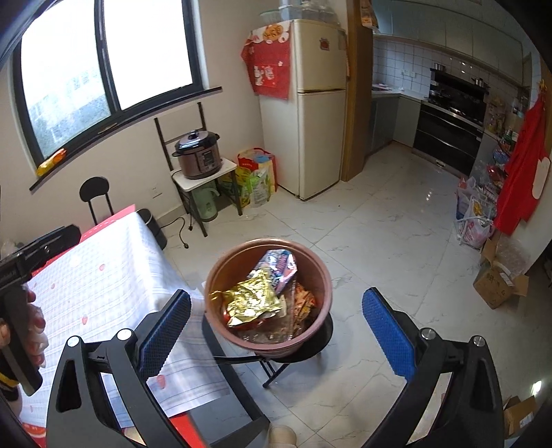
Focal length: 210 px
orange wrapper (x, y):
(303, 301)
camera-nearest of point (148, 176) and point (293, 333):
point (293, 333)
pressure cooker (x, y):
(198, 158)
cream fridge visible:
1
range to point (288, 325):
0.42 m
